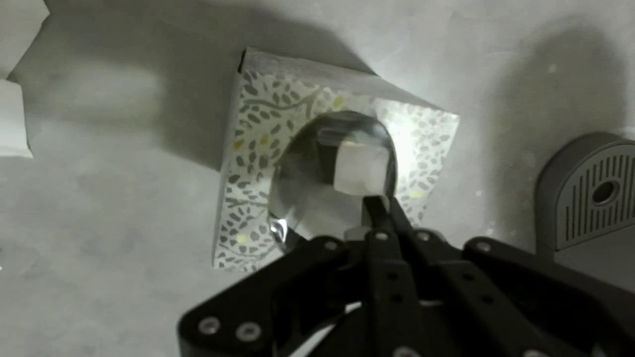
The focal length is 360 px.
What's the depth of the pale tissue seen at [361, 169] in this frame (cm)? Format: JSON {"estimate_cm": 16.9}
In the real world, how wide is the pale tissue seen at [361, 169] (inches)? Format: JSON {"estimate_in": 1.0}
